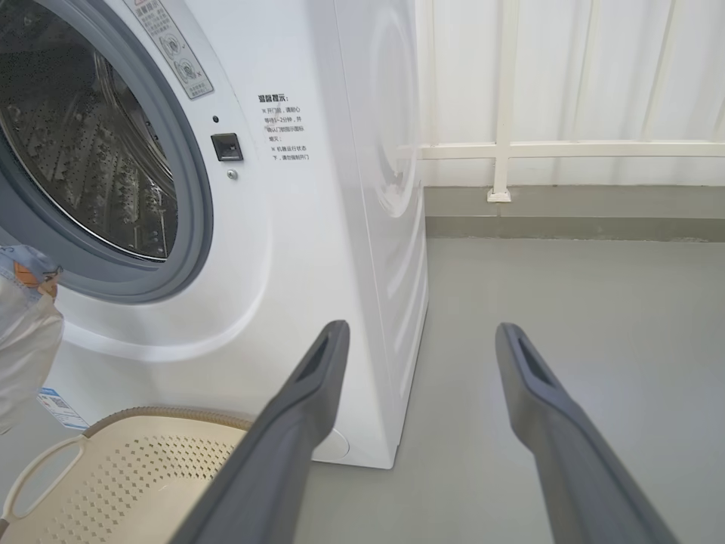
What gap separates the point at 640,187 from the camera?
104.9 cm

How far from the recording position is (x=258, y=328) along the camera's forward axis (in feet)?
1.317

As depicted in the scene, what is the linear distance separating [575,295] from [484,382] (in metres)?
0.346

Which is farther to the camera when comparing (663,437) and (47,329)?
(663,437)

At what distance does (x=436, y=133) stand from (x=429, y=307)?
538 mm

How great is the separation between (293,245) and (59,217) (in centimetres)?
36.1

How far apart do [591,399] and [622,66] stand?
0.851 m

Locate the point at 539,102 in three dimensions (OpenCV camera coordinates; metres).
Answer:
(0.488, -0.470, 0.962)

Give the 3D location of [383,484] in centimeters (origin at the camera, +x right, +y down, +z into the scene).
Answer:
(2.9, 29.5, 51.0)

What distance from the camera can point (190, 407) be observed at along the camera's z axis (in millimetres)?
525

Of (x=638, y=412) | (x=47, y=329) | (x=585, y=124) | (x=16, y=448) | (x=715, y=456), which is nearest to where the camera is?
(x=47, y=329)

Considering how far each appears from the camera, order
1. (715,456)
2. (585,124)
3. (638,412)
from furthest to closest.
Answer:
(585,124)
(638,412)
(715,456)

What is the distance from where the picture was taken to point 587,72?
34.66 inches

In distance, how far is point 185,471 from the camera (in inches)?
22.09

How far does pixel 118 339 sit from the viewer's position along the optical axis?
0.502 meters

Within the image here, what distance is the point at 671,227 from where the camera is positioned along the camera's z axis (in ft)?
2.918

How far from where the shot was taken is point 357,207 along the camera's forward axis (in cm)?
33.1

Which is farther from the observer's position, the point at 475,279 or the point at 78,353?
the point at 475,279

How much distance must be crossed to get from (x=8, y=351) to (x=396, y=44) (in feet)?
1.556

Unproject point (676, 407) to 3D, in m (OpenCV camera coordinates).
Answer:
(0.490, 0.214, 0.514)

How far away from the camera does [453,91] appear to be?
98.5 centimetres

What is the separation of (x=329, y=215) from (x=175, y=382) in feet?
1.115

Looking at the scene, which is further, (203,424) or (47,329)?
(203,424)
